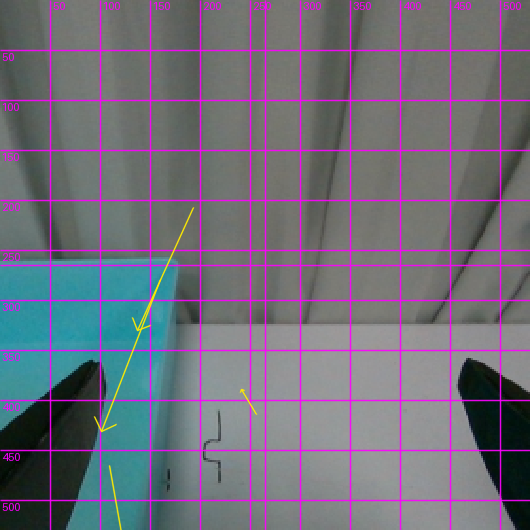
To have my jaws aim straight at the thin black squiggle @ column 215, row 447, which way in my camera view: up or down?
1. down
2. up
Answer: 1
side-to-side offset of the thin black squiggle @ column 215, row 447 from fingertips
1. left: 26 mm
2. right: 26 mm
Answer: 1
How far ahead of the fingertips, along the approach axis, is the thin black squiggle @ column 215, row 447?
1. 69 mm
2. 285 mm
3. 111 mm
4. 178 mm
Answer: 4
